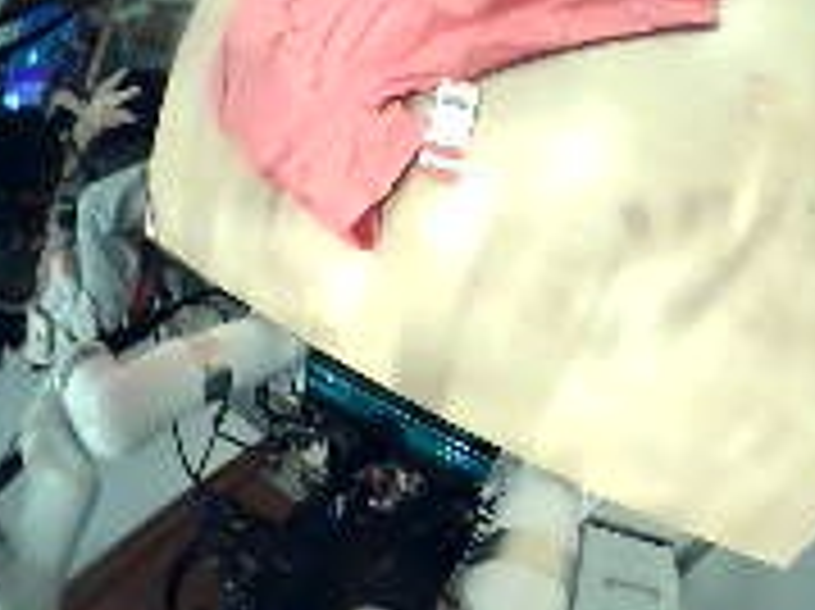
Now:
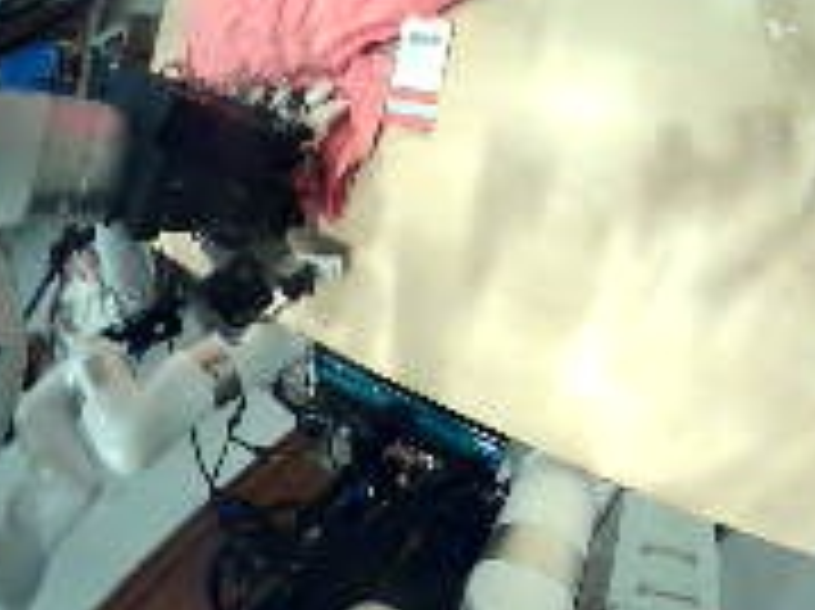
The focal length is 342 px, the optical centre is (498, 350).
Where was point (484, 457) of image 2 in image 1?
[467, 475]
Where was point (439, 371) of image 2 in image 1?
[440, 385]
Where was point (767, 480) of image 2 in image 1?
[734, 493]
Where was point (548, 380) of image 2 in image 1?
[544, 397]
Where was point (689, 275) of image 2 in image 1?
[673, 310]
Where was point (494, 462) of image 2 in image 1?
[477, 479]
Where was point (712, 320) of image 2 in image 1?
[690, 349]
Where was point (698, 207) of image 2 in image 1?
[684, 254]
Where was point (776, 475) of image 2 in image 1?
[742, 489]
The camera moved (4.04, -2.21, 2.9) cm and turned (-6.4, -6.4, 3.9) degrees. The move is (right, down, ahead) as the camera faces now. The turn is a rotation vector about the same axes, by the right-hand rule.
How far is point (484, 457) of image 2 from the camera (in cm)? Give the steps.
Same point in image 1: (467, 475)
Lens distortion: small
Corrected for the turn = (467, 475) rotated by (6.4, 6.4, -3.9) degrees = (513, 433)
Parallax in x = 513 − 484 = 29 px
Pixels from centre = 513 − 498 = 15 px
Depth = (focal length × move right − pixels from centre × move ahead) / parallax = (342 × 4.04 − 15 × 2.9) / 29 = (1381.68 − 43.5) / 29 = 1338.18 / 29 = 46.1 cm
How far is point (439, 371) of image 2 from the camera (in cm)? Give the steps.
Same point in image 1: (440, 385)
Lens distortion: small
Corrected for the turn = (440, 385) rotated by (6.4, 6.4, -3.9) degrees = (480, 349)
Parallax in x = 480 − 439 = 41 px
Pixels from centre = 480 − 498 = -18 px
Depth = (focal length × move right − pixels from centre × move ahead) / parallax = (342 × 4.04 − (-18) × 2.9) / 41 = (1381.68 − (-52.2)) / 41 = 1433.88 / 41 = 35.0 cm
